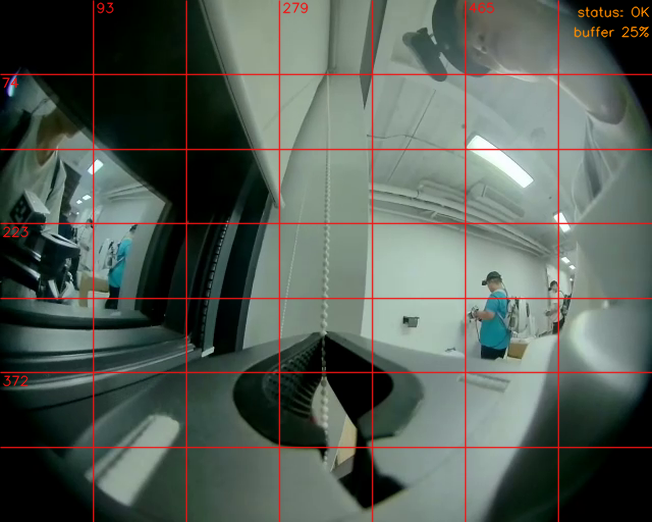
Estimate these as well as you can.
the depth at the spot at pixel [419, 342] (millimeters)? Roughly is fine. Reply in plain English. 1788 millimetres from the camera.
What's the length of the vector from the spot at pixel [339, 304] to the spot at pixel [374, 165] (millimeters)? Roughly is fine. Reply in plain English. That's roughly 2115 millimetres.
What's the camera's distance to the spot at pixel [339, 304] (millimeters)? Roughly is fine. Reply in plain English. Depth: 286 millimetres.
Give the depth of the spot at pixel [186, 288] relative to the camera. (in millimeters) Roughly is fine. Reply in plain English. It's about 204 millimetres away.
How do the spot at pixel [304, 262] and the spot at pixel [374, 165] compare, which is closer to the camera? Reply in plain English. Pretty sure it's the spot at pixel [304, 262].
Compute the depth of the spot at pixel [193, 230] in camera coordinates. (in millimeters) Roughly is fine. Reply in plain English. It's roughly 228 millimetres from the lens.
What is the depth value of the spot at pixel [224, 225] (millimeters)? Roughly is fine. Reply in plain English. Roughly 237 millimetres.
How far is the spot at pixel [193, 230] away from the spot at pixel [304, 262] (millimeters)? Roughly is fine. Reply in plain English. Close to 221 millimetres.
